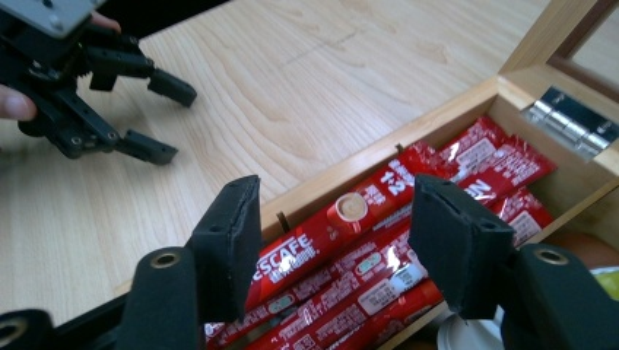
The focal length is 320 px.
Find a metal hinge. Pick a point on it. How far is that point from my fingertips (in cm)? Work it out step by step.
Where the fingertips would meet: pixel (334, 193), depth ~ 11.2 cm
Metal hinge: pixel (574, 131), depth ~ 15.7 cm
Ahead = object depth - fingertip depth = 15.7 - 11.2 = 4.5 cm
Right of the fingertips ~ 12.3 cm
Down from the fingertips ~ -2.8 cm
Straight-line distance = sqrt(ahead**2 + right**2 + down**2) = sqrt(4.5**2 + 12.3**2 + (-2.8)**2) = 13.4 cm
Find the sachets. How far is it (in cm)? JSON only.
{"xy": [332, 241], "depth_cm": 14.3}
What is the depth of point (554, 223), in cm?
13.6
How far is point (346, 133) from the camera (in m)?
0.266
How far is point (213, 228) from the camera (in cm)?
7.2
